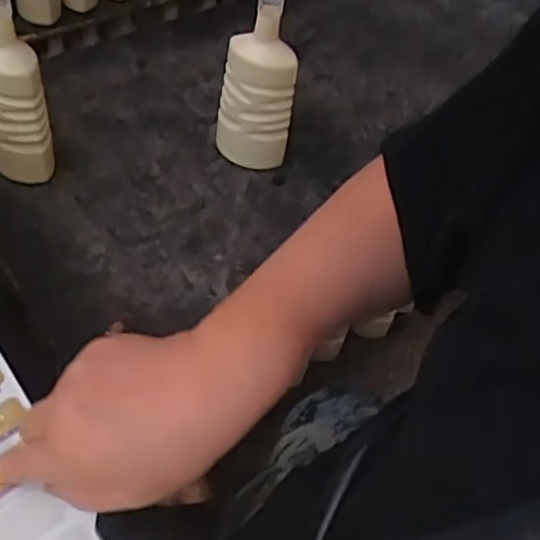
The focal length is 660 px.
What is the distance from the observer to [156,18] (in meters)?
1.264

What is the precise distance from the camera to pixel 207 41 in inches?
46.63

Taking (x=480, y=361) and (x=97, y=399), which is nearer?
(x=97, y=399)

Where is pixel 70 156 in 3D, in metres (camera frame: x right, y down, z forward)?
(-0.288, -0.164, 0.927)

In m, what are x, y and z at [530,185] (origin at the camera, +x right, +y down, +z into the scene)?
(0.156, -0.051, 0.406)

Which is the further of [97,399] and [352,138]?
[352,138]

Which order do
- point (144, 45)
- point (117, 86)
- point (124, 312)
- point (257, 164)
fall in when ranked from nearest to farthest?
1. point (124, 312)
2. point (257, 164)
3. point (117, 86)
4. point (144, 45)

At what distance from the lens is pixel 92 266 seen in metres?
0.825

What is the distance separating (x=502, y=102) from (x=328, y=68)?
0.976 m

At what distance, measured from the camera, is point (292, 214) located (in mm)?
967

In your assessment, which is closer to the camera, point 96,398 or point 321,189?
point 96,398

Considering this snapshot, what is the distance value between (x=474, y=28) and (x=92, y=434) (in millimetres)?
1262

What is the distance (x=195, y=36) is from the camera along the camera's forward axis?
3.923 ft

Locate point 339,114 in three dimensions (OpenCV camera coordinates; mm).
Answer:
(112, -253, 1071)

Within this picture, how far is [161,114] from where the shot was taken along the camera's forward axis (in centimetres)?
105.5

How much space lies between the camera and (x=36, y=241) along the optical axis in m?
0.826

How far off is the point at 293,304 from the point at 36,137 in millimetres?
586

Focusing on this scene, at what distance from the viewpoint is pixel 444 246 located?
17.25 inches

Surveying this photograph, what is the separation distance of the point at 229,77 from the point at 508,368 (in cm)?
58.7

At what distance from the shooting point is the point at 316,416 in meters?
0.746

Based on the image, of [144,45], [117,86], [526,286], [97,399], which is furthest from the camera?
[144,45]

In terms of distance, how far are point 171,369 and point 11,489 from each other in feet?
0.419

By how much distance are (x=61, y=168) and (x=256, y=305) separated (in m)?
0.634
